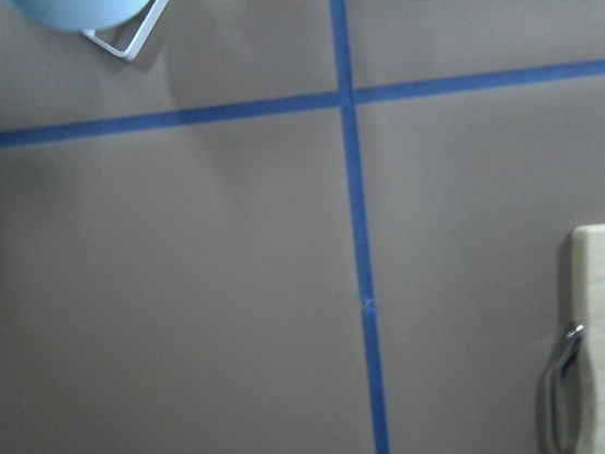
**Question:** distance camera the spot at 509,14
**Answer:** About 32.7 centimeters.

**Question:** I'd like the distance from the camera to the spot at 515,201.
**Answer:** About 33.7 centimeters.

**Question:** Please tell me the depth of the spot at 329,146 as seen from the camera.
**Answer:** About 33.0 centimeters.

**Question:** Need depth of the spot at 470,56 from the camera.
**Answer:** About 32.8 centimeters.

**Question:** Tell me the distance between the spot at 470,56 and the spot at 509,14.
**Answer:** About 3.5 centimeters.

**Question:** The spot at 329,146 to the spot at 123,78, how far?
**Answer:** About 13.7 centimeters.

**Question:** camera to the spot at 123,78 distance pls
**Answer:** About 32.2 centimeters.

